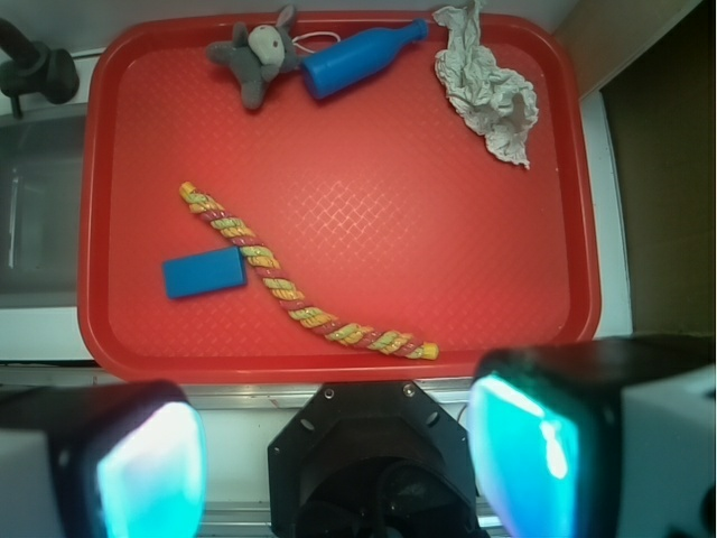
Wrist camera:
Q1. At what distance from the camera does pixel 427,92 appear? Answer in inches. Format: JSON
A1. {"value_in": 12.2}

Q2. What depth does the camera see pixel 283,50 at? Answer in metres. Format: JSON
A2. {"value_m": 0.267}

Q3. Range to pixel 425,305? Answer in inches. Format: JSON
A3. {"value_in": 11.7}

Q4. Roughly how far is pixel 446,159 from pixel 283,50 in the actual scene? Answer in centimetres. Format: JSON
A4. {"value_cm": 15.3}

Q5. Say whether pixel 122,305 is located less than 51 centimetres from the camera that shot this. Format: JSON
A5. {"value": true}

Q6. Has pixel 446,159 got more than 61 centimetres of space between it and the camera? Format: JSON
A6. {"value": false}

